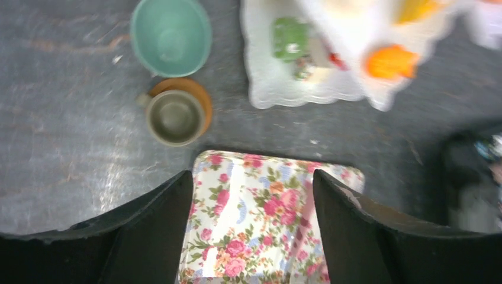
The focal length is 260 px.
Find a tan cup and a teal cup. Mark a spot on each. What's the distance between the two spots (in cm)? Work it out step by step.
Tan cup: pixel (174, 110), depth ≈ 35.4 cm
Teal cup: pixel (171, 36), depth ≈ 34.3 cm
Gap in the image plane ≈ 9.8 cm
Depth gap = 35.4 - 34.3 = 1.1 cm
Straight-line distance = sqrt(gap in the image plane^2 + depth gap^2) = sqrt(9.8^2 + 1.1^2) = 9.9 cm
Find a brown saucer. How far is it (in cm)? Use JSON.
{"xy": [183, 84], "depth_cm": 35.0}
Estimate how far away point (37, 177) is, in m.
0.32
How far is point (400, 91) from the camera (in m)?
0.48
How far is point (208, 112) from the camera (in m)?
0.37
